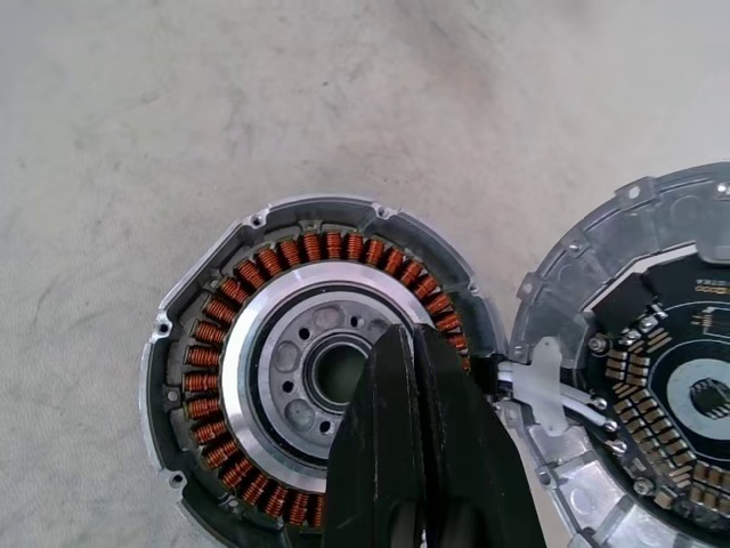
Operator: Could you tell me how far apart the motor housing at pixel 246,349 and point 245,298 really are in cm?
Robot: 1.2 centimeters
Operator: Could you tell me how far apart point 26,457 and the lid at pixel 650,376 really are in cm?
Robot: 12.8 centimeters
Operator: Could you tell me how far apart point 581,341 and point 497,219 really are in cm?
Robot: 6.7 centimeters
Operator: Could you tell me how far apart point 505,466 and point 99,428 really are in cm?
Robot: 8.9 centimeters
